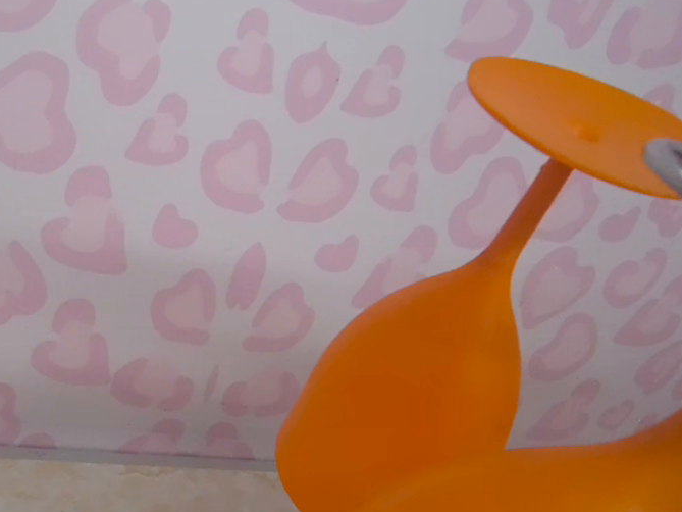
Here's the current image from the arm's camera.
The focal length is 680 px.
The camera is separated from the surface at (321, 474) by twenty-nine centimetres.
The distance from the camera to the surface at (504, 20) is sixty centimetres.
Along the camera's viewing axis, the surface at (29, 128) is forty-four centimetres out.
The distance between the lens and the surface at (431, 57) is fifty-eight centimetres.
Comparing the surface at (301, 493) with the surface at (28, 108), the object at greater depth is the surface at (28, 108).
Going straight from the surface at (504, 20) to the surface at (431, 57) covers six centimetres.
